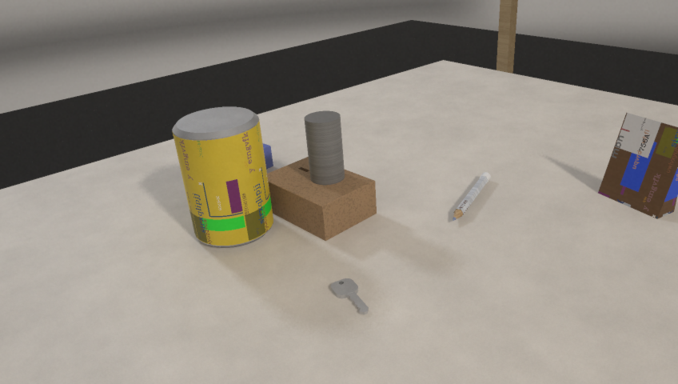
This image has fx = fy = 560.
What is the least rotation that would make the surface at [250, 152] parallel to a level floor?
90 deg

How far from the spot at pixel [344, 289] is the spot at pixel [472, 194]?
7.2 inches

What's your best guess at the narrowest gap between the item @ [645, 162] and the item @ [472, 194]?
4.0 inches

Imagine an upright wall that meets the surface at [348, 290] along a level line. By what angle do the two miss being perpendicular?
3 deg

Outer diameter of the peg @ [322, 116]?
1.3 inches

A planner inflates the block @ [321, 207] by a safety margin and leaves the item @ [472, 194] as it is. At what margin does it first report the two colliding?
2.9 inches

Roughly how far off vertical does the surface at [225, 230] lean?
0 deg

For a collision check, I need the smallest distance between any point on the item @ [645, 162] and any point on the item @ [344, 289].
10.6 inches

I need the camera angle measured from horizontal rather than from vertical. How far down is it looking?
27 deg

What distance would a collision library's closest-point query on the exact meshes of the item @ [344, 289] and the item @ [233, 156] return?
3.9 inches

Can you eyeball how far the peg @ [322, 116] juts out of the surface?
2.4 inches

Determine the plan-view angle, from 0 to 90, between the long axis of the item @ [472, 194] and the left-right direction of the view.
60 deg

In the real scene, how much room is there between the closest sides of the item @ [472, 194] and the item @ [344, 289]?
4.8 inches

